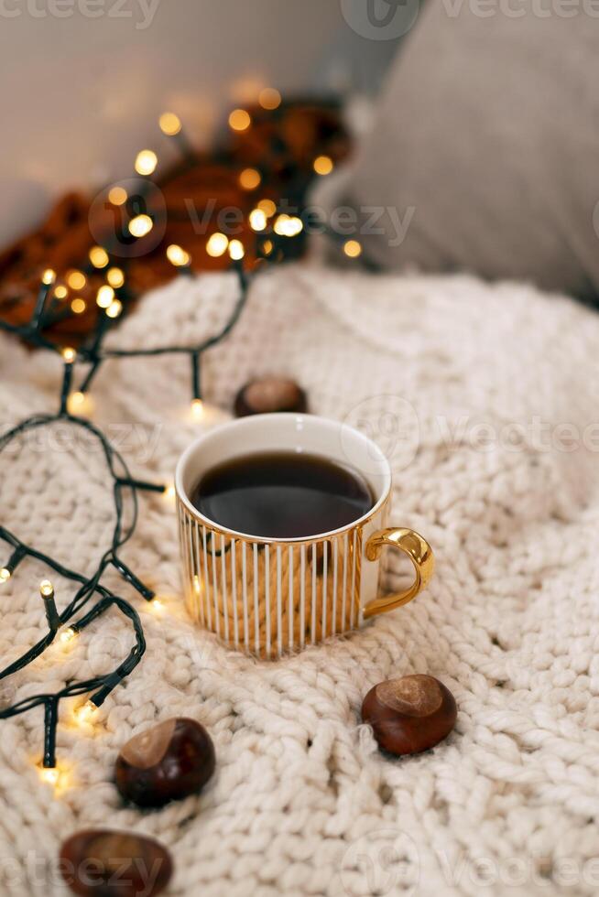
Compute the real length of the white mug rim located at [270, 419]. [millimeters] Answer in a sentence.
The physical length of the white mug rim located at [270, 419] comes to roughly 86 millimetres.

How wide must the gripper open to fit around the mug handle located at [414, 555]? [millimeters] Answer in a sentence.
To grasp the mug handle located at [414, 555], the gripper must open about 25 millimetres.

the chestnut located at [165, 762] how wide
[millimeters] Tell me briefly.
For the chestnut located at [165, 762], the width is 36 millimetres.

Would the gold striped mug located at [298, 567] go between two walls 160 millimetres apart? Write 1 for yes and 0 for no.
1

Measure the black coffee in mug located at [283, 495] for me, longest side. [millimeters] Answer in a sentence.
From one end to the other, the black coffee in mug located at [283, 495] is roughly 73 millimetres.

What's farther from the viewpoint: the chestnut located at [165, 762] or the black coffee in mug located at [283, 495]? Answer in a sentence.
From the camera's viewpoint, the farther of the chestnut located at [165, 762] and the black coffee in mug located at [283, 495] is the black coffee in mug.

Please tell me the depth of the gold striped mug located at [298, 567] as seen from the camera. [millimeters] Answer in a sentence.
The scene depth at the gold striped mug located at [298, 567] is 502 millimetres.

